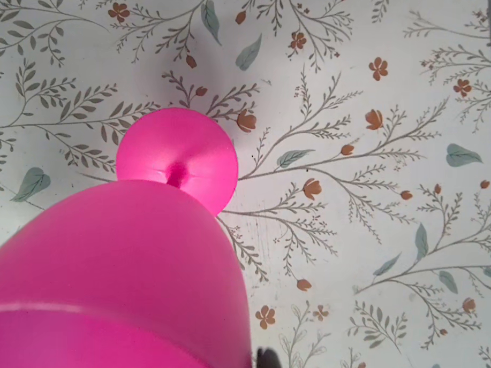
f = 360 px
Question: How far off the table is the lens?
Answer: 29.1 centimeters.

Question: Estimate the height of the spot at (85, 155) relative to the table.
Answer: 0.0 centimeters.

